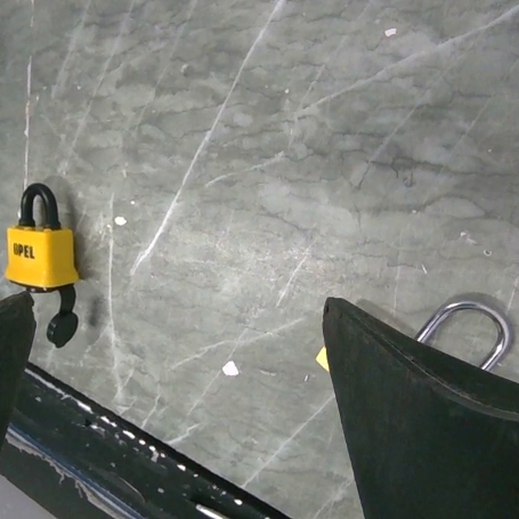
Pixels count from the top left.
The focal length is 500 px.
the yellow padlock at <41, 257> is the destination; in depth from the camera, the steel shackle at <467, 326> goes farther
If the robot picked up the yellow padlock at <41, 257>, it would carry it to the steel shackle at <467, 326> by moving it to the right in the frame.
